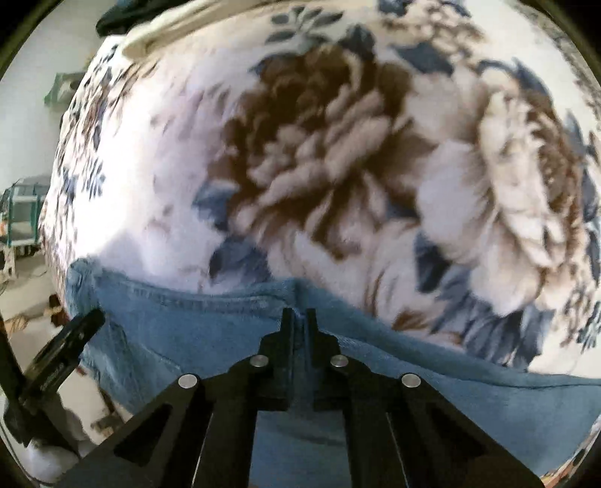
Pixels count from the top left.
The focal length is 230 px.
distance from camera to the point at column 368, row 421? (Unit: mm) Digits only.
50
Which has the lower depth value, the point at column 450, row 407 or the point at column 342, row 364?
point at column 450, row 407
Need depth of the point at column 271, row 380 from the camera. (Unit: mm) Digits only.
72
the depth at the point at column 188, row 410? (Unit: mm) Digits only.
51
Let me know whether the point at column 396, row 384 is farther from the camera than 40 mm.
yes
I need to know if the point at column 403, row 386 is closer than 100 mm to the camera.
yes
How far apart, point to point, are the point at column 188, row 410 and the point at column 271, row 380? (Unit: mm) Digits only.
32
